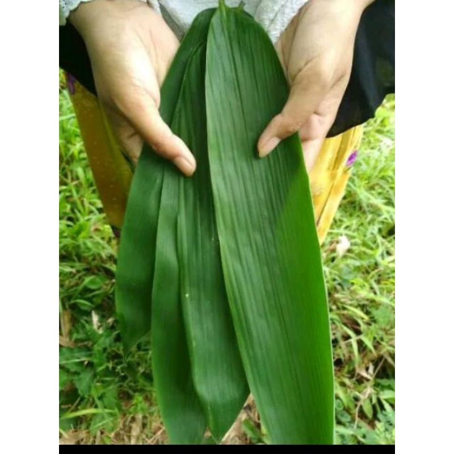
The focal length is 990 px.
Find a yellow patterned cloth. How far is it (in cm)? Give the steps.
Position in the image: (121, 170)
Edges: (85, 150), (346, 179)
Size in the image = √((346 - 85)² + (179 - 150)²) = 263 px
True size ≈ 32.0 cm
Depth = focal length · true size / size in the image = 990 · 32.0 / 263 = 120.5 cm
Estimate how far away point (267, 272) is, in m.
1.012
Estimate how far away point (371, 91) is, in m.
1.098
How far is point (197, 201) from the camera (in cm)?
102.1
